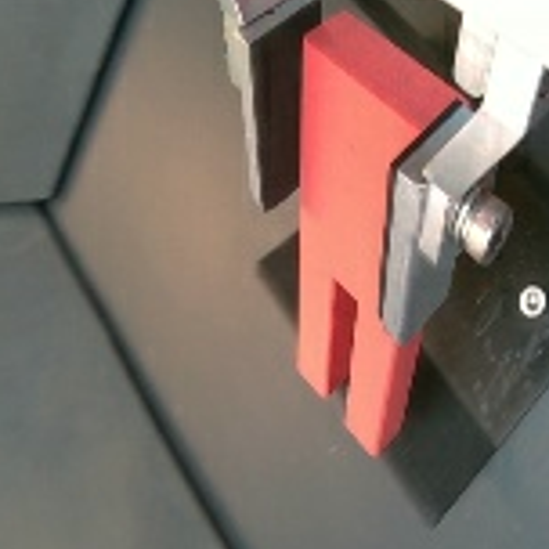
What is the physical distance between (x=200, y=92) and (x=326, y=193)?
0.686 feet

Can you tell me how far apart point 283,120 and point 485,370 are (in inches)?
5.58

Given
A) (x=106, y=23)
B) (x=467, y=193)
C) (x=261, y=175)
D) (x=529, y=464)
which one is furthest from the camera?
(x=106, y=23)

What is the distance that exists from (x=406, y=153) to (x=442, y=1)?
17.4 cm

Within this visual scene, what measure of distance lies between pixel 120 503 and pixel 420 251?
27.3 cm

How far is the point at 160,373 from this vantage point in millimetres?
359

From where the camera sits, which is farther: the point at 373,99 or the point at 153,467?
the point at 153,467

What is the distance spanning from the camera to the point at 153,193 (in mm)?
360

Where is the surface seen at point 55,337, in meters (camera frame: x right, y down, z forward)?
(-0.142, 0.032, 0.377)

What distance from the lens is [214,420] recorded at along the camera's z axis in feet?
1.10

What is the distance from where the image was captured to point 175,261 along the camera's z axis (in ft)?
1.15

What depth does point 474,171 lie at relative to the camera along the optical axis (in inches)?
3.73

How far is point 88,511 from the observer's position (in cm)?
33.0

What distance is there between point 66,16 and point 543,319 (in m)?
0.31

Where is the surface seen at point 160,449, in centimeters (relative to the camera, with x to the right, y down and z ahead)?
(-6.9, 8.0, 34.4)

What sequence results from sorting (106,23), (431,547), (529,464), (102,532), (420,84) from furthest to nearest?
1. (106,23)
2. (102,532)
3. (431,547)
4. (529,464)
5. (420,84)

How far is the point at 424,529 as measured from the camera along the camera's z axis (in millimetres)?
260

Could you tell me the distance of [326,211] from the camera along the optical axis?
149mm

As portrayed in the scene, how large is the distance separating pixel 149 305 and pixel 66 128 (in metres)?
0.11

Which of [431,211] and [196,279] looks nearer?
[431,211]

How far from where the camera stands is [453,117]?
110 mm

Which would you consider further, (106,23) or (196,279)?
(106,23)

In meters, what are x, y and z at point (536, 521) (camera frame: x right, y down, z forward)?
(0.114, 0.080, 0.230)
